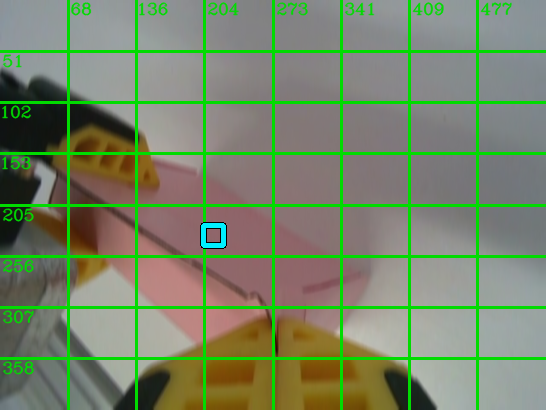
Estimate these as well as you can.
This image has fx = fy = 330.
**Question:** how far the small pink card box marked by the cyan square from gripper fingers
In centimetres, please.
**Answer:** 6.7 centimeters

